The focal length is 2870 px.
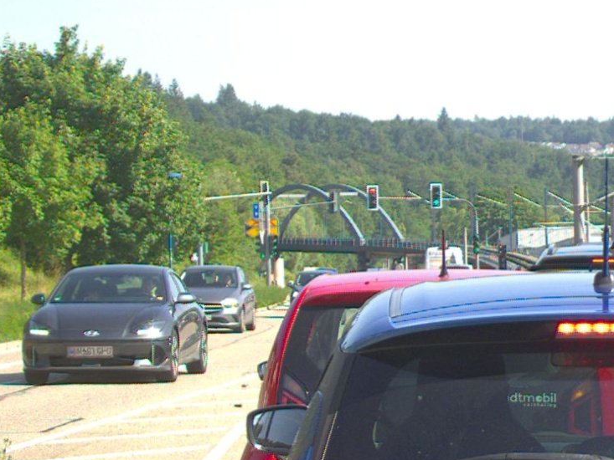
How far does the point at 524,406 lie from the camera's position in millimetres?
6012

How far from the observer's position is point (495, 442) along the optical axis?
6.84m

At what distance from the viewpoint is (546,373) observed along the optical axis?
18.3ft

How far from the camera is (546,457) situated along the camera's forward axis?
5594 millimetres

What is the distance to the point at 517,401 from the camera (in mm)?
6722

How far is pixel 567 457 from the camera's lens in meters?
5.60

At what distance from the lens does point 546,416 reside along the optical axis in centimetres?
558
